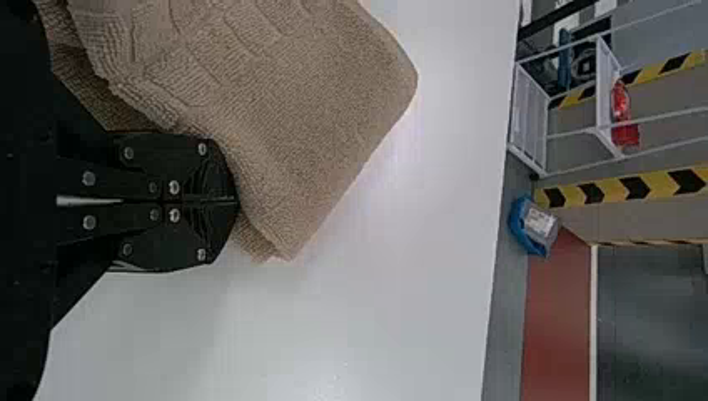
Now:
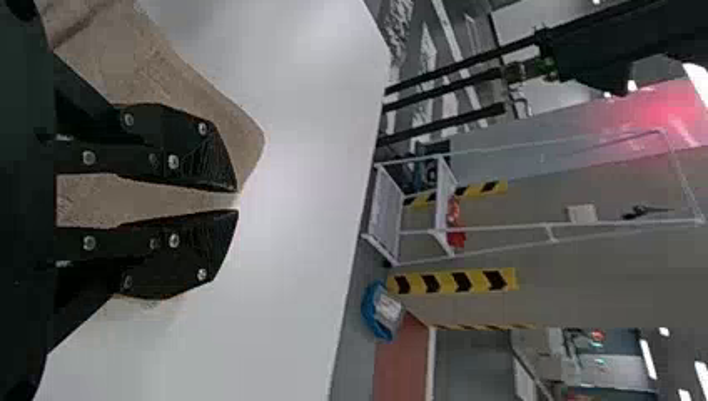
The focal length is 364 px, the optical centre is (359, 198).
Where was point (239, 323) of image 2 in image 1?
[387, 176]
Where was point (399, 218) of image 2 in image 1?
[545, 123]
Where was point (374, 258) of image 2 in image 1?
[518, 172]
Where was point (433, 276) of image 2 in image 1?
[594, 185]
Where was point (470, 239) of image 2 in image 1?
[646, 133]
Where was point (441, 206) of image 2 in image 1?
[603, 97]
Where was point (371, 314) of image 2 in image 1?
[520, 230]
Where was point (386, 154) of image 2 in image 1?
[523, 52]
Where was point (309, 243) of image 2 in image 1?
[454, 98]
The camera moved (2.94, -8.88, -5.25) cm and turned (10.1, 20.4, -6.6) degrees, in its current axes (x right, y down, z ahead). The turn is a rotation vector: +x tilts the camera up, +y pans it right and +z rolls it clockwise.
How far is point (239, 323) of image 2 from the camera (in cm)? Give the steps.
In image 1: (387, 176)
Lens distortion: small
Corrected for the turn = (387, 176) rotated by (-10.1, -20.4, 6.6) degrees = (253, 237)
Disparity in y = 237 - 323 = -86 px
Pixels from centre = 237 - 198 = 39 px
Depth = (focal length * move down - pixels from centre * move ahead) / disparity = (364 * (-8.88) - 39 * (-5.25)) / (-86) = (-3232.32 - (-204.75)) / (-86) = -3027.57 / (-86) = 35.2 cm
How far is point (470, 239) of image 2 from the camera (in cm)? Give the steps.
In image 1: (646, 133)
Lens distortion: small
Corrected for the turn = (646, 133) rotated by (-10.1, -20.4, 6.6) degrees = (476, 225)
Disparity in y = 225 - 239 = -14 px
Pixels from centre = 225 - 198 = 27 px
Depth = (focal length * move down - pixels from centre * move ahead) / disparity = (364 * (-8.88) - 27 * (-5.25)) / (-14) = (-3232.32 - (-141.75)) / (-14) = -3090.57 / (-14) = 220.8 cm
